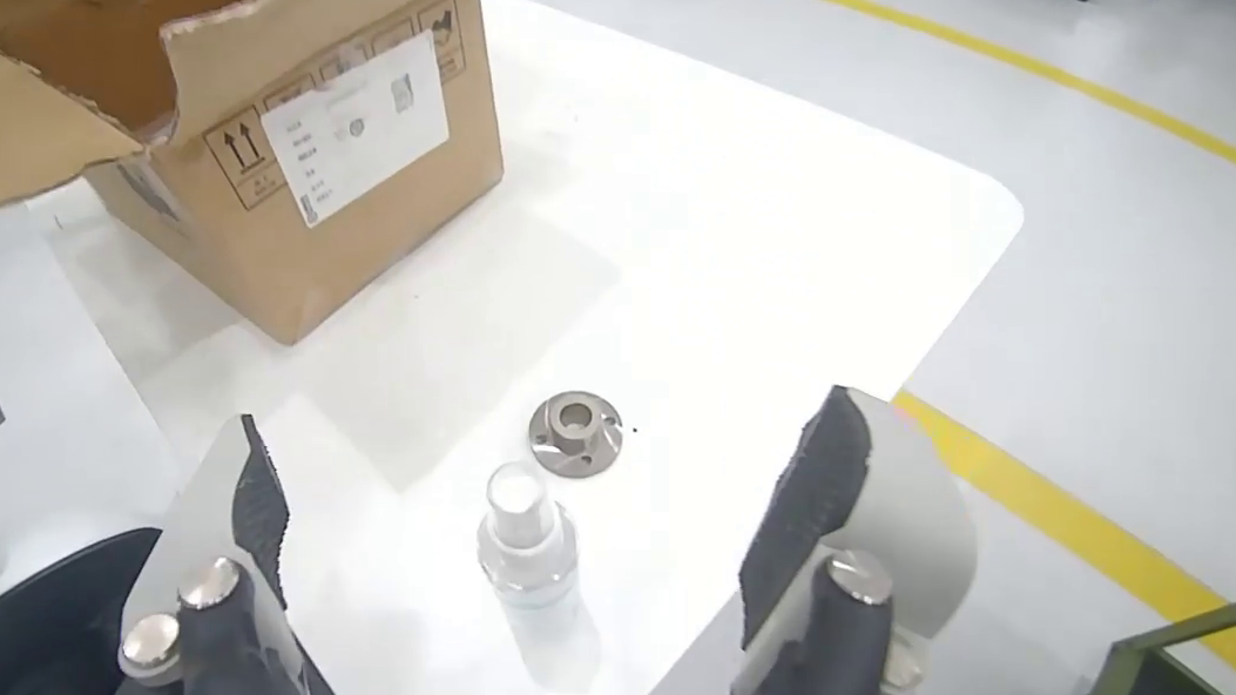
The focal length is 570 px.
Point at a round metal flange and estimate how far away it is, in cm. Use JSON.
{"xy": [574, 437], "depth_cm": 31.8}
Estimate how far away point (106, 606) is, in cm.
67.8
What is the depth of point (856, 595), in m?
0.073
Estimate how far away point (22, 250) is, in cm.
147.2
